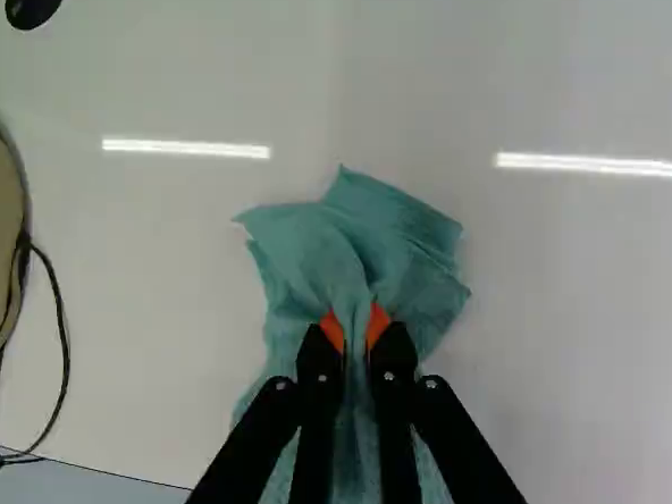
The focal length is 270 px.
Depth to the spot at pixel (381,148), please. Give it in cm.
approximately 23.2cm
Tell me how far into the scene the spot at pixel (431,56) sits, measured from the camera. Give it in cm.
approximately 23.1cm
From the camera's point of view, is the spot at pixel (341,42) or the spot at pixel (105,107) farther away?
the spot at pixel (105,107)
what is distance of the spot at pixel (514,411) to the camera
Give it in cm.
approximately 19.7cm
Depth reading at the spot at pixel (645,184), in cm?
approximately 19.4cm
How far does the spot at pixel (569,243) lie from the point of view of this shot, in cm?
approximately 20.1cm
